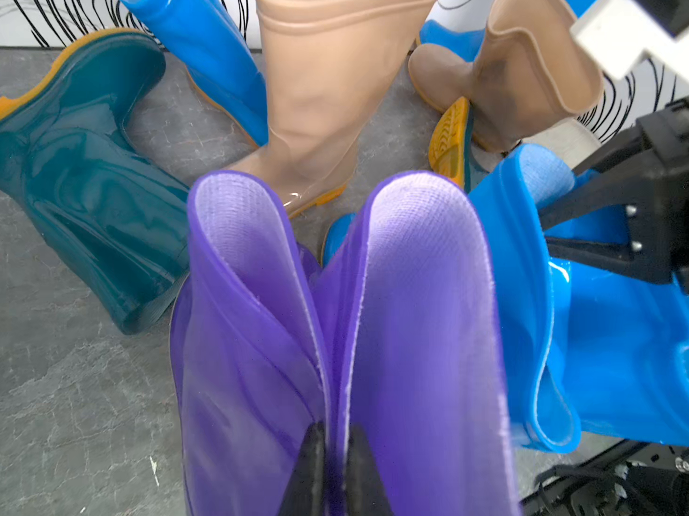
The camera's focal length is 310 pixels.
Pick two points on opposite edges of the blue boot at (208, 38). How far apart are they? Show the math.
Physical size ~ 5.4 cm
Edge pixels: (183, 61), (231, 20)
Size in the image = sqrt((231 - 183)**2 + (61 - 20)**2) = 63 px
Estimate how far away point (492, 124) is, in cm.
51.0
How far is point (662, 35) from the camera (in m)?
0.132
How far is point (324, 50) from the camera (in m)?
0.231
